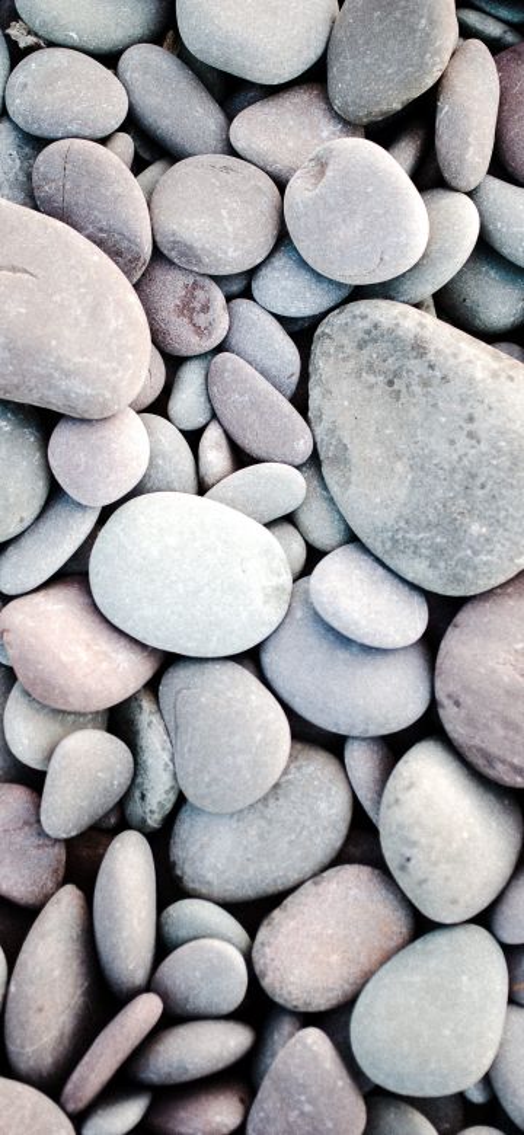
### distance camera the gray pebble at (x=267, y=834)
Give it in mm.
Seen from the camera, the gray pebble at (x=267, y=834) lies at a depth of 388 mm.

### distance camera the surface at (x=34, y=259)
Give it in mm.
Seen from the camera, the surface at (x=34, y=259) lies at a depth of 375 mm.

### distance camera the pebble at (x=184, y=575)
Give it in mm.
Seen from the camera, the pebble at (x=184, y=575) lies at a depth of 386 mm.

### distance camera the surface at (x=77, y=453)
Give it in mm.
Seen from the camera, the surface at (x=77, y=453) lies at a depth of 384 mm.

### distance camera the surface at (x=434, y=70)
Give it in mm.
Seen from the camera, the surface at (x=434, y=70) lies at a depth of 394 mm.

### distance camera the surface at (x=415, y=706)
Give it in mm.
Seen from the camera, the surface at (x=415, y=706) lies at a depth of 391 mm.

